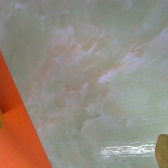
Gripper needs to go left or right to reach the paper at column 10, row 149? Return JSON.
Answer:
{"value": "left"}
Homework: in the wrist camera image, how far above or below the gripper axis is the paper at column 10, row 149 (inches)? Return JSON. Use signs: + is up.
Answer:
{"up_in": -4.8}
